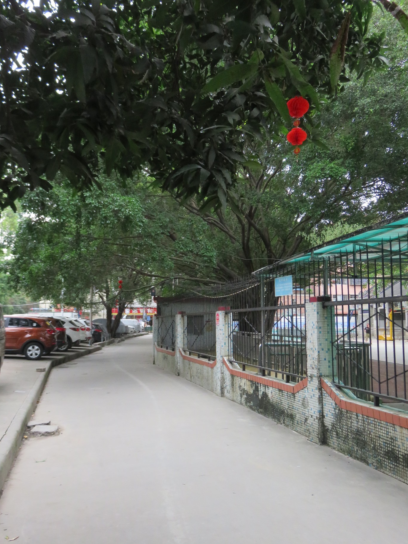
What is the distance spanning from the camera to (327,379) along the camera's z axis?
243 inches

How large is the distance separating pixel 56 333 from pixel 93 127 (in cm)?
1731

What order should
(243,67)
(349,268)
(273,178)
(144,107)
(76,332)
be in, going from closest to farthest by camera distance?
(243,67), (144,107), (349,268), (273,178), (76,332)

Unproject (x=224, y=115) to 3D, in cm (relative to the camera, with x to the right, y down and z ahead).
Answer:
(16, -124, 381)

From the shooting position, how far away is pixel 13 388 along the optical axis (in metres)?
10.8

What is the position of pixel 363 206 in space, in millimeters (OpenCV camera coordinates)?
(4483, -1831, 13406)

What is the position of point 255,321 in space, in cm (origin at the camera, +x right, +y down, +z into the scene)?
(107, 101, 975)

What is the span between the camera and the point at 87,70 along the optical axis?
2.81m

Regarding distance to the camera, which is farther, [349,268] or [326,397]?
[349,268]

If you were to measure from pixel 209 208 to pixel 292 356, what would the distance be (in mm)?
4368

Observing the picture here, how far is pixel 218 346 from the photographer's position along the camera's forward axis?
1067 cm

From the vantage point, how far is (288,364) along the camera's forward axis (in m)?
7.63

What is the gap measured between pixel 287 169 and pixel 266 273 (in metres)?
5.82

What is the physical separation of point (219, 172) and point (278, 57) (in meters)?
1.16

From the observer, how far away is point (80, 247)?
47.7 feet

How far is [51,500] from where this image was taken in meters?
4.42

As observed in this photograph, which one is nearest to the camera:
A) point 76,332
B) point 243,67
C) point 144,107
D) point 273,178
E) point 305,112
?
point 243,67

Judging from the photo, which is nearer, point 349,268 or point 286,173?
point 349,268

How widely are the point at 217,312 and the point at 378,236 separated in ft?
18.3

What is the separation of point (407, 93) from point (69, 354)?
56.3 feet

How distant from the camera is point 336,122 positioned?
38.6 ft

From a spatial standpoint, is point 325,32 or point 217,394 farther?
point 217,394

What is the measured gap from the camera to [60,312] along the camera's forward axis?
58.8 m
